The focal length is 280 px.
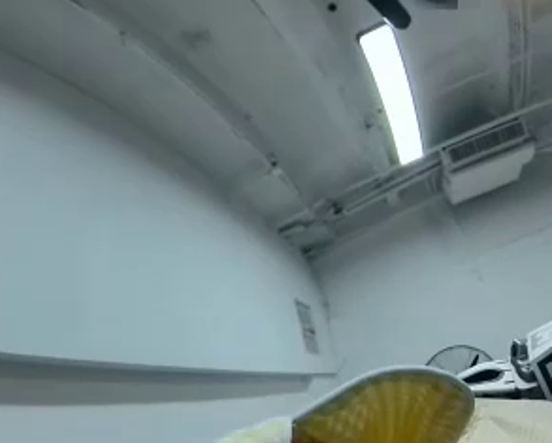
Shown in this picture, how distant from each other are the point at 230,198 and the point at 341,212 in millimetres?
1104

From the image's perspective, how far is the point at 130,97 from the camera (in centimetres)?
176.5

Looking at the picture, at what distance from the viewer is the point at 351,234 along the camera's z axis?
12.389ft

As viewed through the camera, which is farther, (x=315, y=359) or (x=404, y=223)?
(x=404, y=223)

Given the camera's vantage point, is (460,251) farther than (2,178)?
Yes

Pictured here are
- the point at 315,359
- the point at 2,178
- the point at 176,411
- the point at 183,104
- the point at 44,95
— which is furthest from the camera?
the point at 315,359

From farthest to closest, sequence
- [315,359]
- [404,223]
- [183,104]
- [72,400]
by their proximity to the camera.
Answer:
[404,223] → [315,359] → [183,104] → [72,400]

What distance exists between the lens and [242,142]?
218.7cm

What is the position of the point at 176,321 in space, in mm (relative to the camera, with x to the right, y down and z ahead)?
(-502, 492, 1318)

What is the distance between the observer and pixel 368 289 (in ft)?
11.09

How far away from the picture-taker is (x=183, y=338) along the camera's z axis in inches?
51.23

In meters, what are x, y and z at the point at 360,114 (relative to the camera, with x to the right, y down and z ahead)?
(0.731, -0.936, 2.578)

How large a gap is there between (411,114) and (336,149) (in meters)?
0.87

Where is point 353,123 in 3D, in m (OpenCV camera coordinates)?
(0.681, -0.873, 2.648)

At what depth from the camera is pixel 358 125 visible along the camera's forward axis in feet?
8.79

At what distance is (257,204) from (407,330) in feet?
6.96

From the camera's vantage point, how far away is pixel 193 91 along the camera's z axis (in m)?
1.80

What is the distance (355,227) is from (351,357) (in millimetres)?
1614

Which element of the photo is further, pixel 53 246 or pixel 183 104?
pixel 183 104

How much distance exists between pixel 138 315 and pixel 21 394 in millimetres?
603

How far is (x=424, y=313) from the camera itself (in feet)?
9.72

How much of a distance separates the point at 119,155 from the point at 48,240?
80.0 cm

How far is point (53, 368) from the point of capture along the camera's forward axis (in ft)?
2.51
